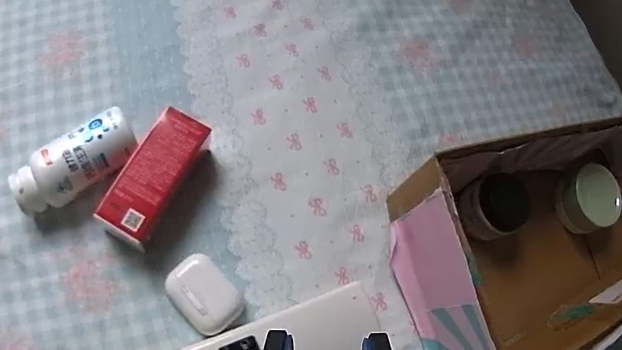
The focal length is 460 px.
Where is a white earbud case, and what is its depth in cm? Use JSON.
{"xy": [205, 293], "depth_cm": 32.7}
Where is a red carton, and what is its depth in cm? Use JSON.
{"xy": [153, 179], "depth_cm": 31.4}
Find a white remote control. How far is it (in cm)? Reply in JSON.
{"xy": [321, 334], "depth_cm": 35.8}
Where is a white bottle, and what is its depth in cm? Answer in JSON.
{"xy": [71, 168], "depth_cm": 29.6}
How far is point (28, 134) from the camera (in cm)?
32.7
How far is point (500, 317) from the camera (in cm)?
40.0
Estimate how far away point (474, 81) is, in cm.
46.3
